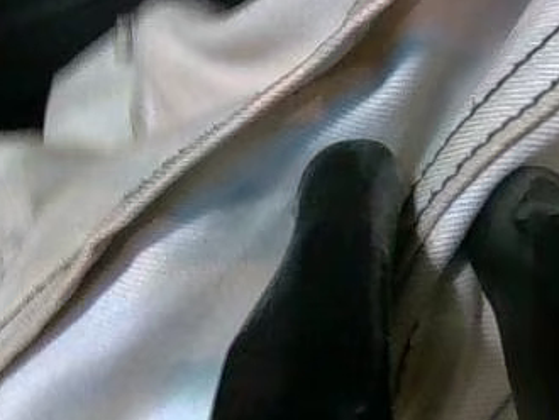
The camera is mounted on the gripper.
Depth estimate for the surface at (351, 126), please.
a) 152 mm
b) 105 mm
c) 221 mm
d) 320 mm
b
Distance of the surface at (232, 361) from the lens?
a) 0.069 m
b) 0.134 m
a
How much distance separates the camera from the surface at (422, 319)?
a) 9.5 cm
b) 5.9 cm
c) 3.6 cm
a
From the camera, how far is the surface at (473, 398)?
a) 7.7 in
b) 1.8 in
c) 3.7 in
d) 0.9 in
c
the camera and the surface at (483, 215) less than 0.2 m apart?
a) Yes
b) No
a
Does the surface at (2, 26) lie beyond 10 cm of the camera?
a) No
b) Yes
b
